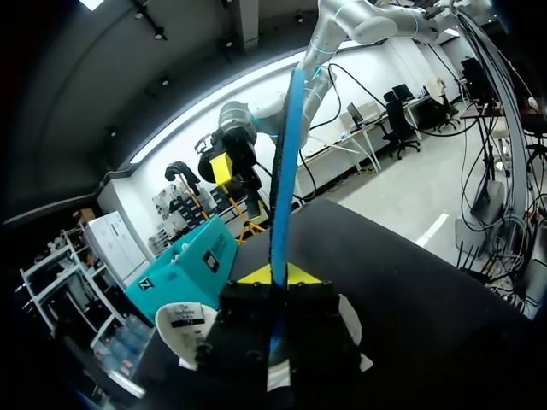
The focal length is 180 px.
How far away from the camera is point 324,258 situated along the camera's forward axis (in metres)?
0.35

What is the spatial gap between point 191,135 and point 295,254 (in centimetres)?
337.4

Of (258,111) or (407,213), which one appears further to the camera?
(407,213)

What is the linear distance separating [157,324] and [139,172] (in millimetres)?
4235

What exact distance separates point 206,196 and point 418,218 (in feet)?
9.58

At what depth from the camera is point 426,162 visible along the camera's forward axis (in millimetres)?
1834

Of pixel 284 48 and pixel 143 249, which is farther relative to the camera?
pixel 143 249

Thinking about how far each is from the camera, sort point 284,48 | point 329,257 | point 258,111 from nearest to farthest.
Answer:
1. point 329,257
2. point 258,111
3. point 284,48

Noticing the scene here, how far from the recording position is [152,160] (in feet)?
10.01

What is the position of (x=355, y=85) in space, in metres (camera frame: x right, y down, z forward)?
(1.613, -2.397, 2.923)

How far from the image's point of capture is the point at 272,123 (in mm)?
424

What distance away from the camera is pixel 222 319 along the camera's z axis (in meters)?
0.07

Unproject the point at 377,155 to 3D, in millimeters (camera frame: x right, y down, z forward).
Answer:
(1984, -902, 3107)

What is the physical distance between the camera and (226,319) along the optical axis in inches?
2.56

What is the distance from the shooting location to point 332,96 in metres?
2.94

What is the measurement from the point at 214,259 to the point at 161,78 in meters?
3.45

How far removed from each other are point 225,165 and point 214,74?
3.32m

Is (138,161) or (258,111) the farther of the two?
(138,161)

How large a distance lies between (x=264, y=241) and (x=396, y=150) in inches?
131.94

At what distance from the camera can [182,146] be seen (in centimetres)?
302.5

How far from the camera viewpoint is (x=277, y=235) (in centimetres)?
9.1

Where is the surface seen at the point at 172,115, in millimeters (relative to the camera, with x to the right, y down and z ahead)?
(-1850, -1506, 2516)

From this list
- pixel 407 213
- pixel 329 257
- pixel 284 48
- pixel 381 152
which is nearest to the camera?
pixel 329 257
